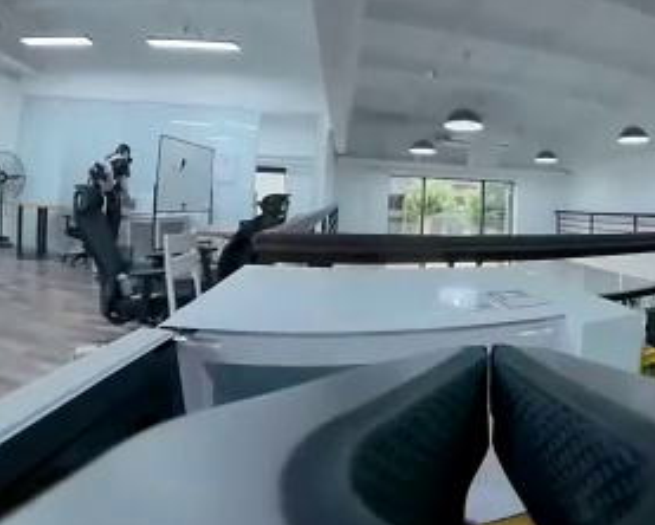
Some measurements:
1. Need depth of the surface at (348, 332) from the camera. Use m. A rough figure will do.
0.3
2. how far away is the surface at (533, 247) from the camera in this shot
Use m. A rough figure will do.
1.1
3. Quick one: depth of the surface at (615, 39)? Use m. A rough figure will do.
3.5
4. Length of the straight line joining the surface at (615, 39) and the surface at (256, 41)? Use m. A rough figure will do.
6.1
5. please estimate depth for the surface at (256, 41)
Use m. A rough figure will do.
5.8
